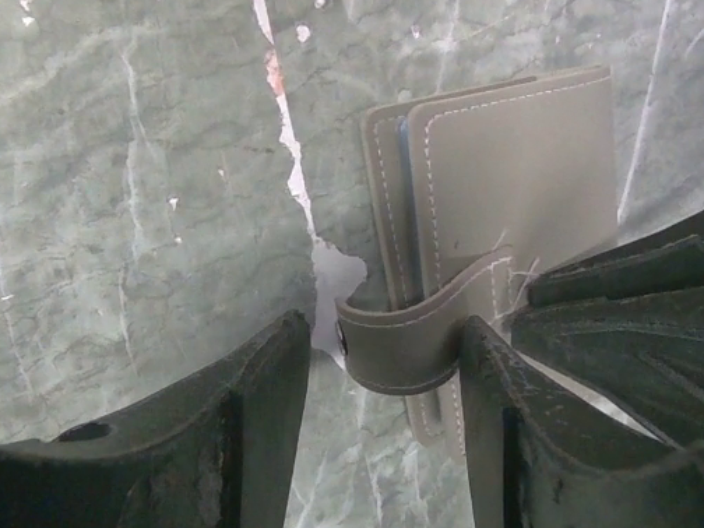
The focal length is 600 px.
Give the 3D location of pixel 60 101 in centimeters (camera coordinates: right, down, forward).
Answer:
(-6.3, -3.6, 13.7)

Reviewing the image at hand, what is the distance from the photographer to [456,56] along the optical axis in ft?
0.54

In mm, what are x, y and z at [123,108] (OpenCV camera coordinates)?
(-51, -35, 141)

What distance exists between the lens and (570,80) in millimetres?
166

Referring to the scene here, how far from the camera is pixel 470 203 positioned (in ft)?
0.50

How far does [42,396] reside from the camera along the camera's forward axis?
0.15 metres

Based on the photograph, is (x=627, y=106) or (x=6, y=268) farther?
(x=627, y=106)

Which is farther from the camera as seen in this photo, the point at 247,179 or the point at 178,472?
the point at 247,179

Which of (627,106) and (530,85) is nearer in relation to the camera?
(530,85)

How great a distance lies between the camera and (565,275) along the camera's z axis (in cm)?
15.4

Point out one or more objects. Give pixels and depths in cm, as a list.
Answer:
- flat grey-brown card holder (516,180): 15.9 cm

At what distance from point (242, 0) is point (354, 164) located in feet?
0.16

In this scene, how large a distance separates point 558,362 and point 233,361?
0.273 ft

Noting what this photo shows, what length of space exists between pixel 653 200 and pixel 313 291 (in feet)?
0.41

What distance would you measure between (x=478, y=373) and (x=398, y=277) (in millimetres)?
58

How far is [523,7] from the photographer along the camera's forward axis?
0.17 metres

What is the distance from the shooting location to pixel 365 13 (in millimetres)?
154

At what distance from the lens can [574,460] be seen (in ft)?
0.20
